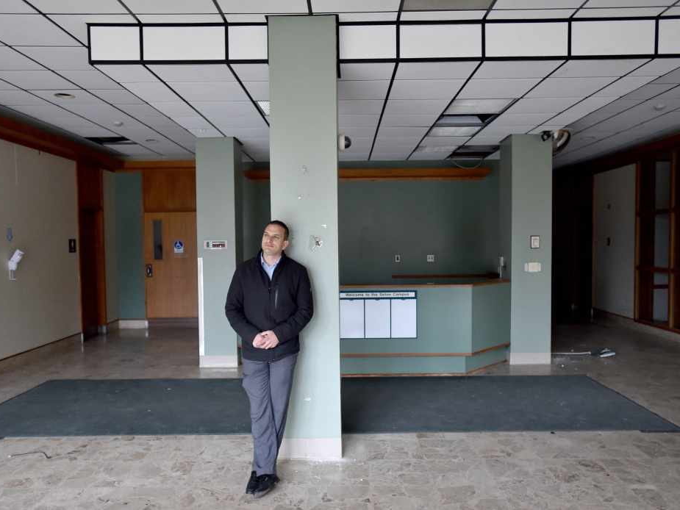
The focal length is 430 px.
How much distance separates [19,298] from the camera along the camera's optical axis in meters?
5.96

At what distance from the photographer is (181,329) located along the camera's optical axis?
8.26 m

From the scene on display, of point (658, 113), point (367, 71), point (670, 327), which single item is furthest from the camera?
point (670, 327)

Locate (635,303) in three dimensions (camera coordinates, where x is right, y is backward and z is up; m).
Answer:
(5.38, -7.82, -0.88)

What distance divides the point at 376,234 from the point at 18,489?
20.5 ft

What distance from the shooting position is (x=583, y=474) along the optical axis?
2987 millimetres

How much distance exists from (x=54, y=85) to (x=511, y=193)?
5417 mm

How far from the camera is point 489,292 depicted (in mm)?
5546

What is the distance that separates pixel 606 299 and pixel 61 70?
9.60 metres

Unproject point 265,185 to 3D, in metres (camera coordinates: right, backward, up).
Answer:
(-1.37, -8.05, 1.28)

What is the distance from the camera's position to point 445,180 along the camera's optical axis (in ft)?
26.2

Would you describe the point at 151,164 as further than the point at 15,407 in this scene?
Yes

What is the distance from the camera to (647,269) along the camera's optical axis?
7504mm

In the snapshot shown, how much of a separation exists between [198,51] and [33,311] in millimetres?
4939

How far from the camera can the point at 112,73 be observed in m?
3.64

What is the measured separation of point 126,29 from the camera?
11.0ft

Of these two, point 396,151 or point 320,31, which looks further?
point 396,151

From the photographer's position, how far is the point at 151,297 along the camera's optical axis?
837cm

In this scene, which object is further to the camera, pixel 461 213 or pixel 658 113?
pixel 461 213

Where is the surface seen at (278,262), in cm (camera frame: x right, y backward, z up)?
(-43, -301, -5)

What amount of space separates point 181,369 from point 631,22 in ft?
19.5

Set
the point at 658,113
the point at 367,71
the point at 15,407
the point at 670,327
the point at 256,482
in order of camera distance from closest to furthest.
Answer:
the point at 256,482 → the point at 367,71 → the point at 15,407 → the point at 658,113 → the point at 670,327

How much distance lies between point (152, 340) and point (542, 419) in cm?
612
